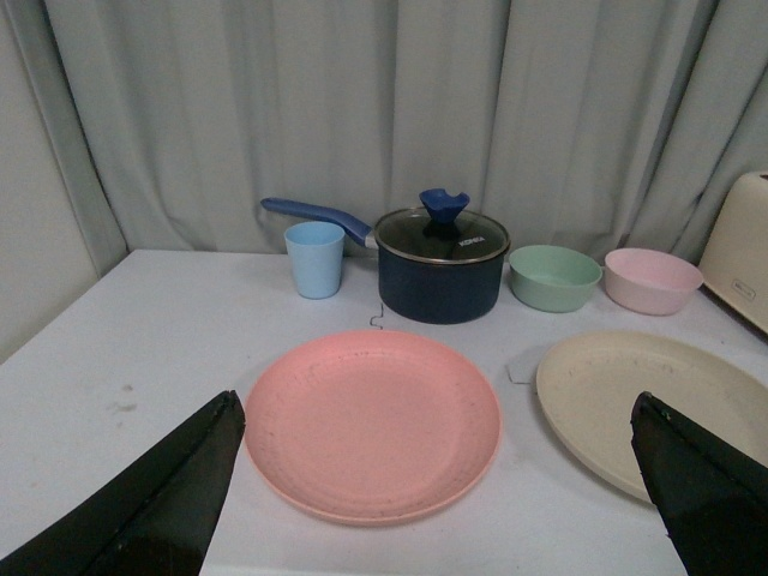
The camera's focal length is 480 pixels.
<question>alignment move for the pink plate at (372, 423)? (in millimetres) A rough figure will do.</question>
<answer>19 mm left, 258 mm down</answer>
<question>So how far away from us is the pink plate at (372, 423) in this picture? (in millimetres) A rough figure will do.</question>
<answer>around 448 mm</answer>
